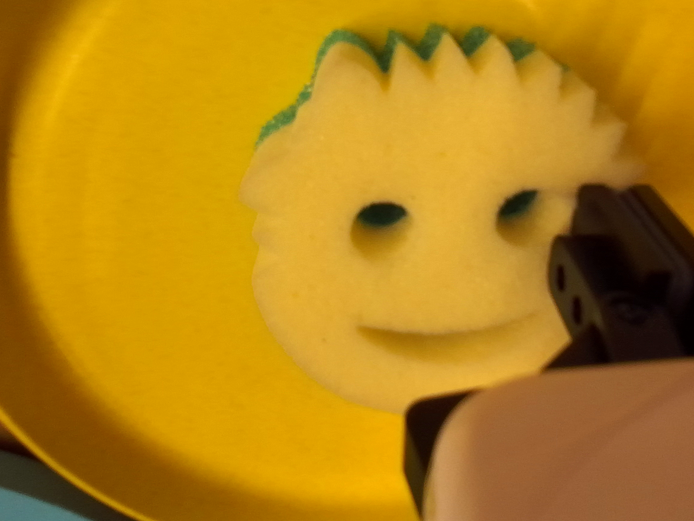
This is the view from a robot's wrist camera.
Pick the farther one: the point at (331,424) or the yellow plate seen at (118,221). point at (331,424)
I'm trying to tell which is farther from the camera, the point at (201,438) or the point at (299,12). point at (201,438)
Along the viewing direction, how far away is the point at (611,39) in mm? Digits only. 165
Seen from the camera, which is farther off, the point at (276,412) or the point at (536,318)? point at (276,412)
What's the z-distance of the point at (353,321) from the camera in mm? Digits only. 162
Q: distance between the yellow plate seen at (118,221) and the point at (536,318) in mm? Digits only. 124
